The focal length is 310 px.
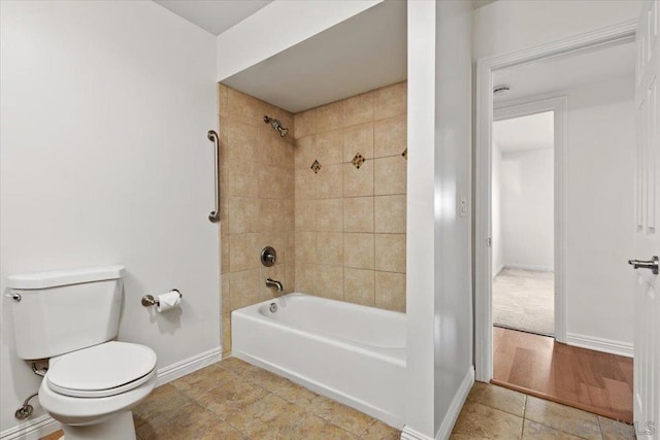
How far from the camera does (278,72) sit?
2.10 m

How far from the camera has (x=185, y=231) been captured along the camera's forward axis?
2.07 meters

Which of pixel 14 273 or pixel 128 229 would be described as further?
pixel 128 229

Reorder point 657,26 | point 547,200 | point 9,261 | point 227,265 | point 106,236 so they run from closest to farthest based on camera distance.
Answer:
point 657,26
point 9,261
point 106,236
point 227,265
point 547,200

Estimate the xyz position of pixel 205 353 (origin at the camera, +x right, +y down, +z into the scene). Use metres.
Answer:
(-0.87, 0.94, 2.20)

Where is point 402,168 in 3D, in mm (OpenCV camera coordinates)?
(531, -377, 2279)

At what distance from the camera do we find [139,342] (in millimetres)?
1854

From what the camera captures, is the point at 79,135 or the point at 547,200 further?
the point at 547,200

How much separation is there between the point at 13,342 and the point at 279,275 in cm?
166

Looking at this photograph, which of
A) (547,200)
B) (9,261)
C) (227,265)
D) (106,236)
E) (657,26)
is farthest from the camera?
(547,200)

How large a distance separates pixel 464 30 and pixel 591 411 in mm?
2175

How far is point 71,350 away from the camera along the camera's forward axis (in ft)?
4.81

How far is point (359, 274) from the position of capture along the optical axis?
8.24 feet

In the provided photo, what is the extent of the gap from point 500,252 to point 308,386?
5448mm

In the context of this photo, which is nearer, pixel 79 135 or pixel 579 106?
pixel 79 135

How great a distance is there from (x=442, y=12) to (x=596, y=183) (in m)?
2.05

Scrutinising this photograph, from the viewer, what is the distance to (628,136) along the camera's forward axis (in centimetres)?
238

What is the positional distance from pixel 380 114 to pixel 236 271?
1614mm

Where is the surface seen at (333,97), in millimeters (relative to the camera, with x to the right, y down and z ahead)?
(29, -994, 2529)

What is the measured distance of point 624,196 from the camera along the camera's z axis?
239 centimetres

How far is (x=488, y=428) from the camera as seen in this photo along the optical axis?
5.02 feet

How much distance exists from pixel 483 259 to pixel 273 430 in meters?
1.52

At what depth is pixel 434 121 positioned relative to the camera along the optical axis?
1304 millimetres
